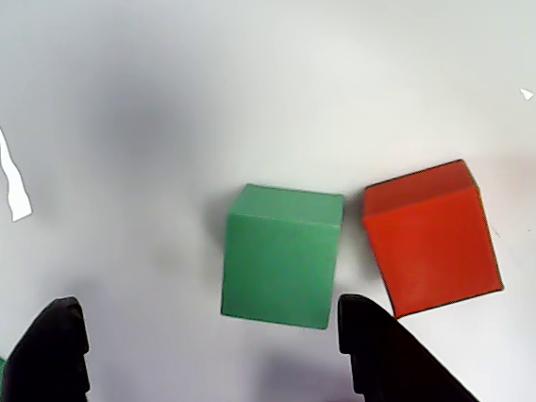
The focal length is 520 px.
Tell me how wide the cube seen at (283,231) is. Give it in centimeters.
1.9
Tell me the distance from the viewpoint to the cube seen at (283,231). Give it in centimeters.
8.9
